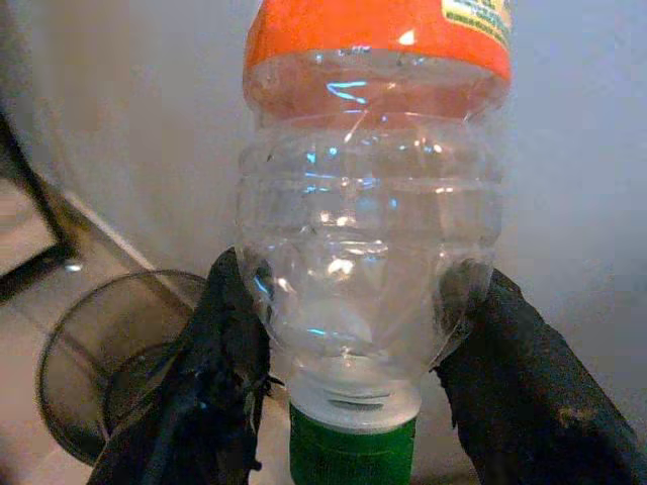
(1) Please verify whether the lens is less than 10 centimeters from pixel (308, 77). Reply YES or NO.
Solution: YES
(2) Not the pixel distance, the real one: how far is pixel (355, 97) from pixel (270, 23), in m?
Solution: roughly 0.018 meters
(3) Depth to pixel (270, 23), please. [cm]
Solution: Depth: 6.5 centimeters.
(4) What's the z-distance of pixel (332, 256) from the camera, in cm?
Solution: That's 7.0 centimeters.
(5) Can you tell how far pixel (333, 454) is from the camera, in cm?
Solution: It's 7.5 centimeters away.
